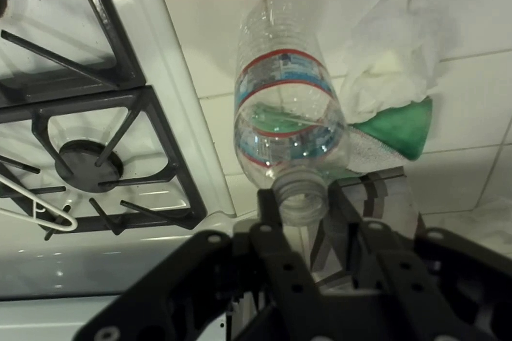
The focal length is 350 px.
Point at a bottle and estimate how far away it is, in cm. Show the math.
Position in the image: (291, 134)
Edges: (235, 109), (340, 109)
Size in the image = 340 - 235 = 105 px
True size ≈ 5.9 cm
Distance = focal length · true size / size in the image = 350 · 5.9 / 105 = 19.7 cm
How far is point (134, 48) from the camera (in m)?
0.330
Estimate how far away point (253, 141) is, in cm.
19.3
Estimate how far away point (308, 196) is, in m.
0.171
